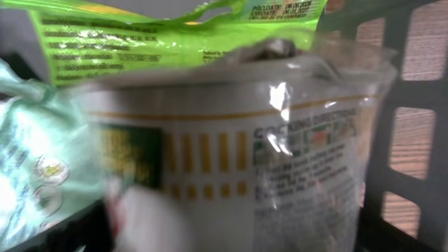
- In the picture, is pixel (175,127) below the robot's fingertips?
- no
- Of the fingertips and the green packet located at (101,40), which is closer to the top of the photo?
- the green packet located at (101,40)
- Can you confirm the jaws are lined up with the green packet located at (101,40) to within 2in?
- no
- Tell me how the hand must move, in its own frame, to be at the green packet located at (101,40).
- left 2.1in, up 2.5in, forward 1.5in
